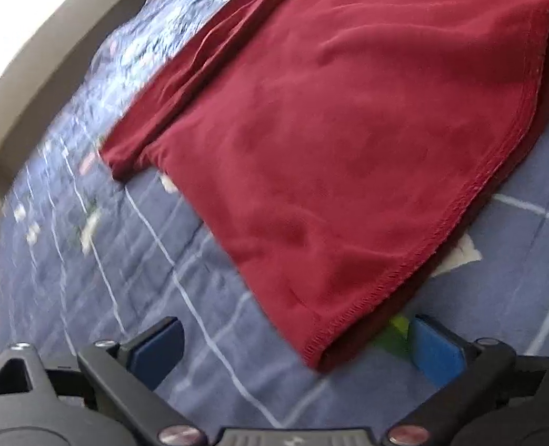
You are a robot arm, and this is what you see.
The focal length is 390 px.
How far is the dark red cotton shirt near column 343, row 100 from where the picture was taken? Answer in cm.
Maybe 24.2 centimeters.

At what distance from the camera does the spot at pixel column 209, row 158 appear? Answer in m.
It's about 0.314 meters away.

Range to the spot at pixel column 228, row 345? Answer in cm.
About 20.4 centimeters.

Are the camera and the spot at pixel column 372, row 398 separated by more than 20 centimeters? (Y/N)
N.

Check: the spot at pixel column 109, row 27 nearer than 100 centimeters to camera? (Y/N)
N.

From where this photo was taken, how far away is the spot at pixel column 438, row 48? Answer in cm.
Estimated at 19.5 centimeters.

